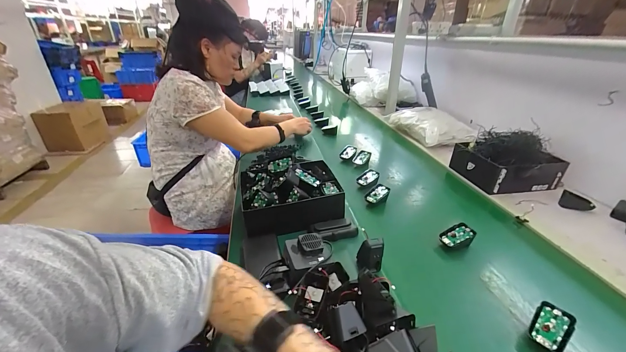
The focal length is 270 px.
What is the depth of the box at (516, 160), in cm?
83.2
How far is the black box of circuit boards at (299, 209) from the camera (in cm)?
66.1
